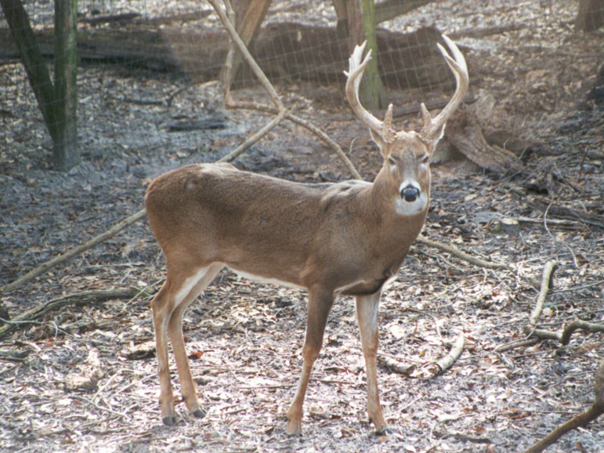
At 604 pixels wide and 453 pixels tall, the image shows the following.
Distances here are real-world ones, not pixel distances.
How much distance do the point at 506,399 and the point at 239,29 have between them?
1180 cm

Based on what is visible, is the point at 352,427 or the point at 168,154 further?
the point at 168,154

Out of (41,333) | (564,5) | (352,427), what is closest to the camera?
(352,427)

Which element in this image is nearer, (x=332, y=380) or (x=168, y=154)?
(x=332, y=380)

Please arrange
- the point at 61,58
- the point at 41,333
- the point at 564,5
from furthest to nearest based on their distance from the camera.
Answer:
the point at 564,5 > the point at 61,58 > the point at 41,333

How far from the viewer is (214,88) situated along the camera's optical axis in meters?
22.5

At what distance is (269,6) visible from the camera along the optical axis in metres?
20.3

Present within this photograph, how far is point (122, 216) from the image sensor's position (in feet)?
52.8

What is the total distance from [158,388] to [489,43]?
14.1 m

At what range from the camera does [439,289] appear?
505 inches

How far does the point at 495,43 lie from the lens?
22.9 meters

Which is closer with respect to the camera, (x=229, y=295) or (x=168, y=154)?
(x=229, y=295)

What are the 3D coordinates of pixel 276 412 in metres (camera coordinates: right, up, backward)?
(-0.17, -1.22, -9.36)

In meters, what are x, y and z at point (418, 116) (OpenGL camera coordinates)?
(1.59, 1.50, -19.46)

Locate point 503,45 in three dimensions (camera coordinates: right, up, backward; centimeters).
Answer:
(321, 288, -2277)

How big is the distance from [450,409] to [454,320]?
2563mm

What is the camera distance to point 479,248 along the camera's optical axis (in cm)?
1406

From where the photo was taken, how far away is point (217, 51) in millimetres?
21778

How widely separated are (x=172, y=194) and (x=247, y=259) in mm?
656

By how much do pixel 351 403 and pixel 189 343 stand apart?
6.80 ft

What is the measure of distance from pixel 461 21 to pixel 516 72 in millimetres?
1775

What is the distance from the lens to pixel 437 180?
17346 mm

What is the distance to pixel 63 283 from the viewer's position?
520 inches
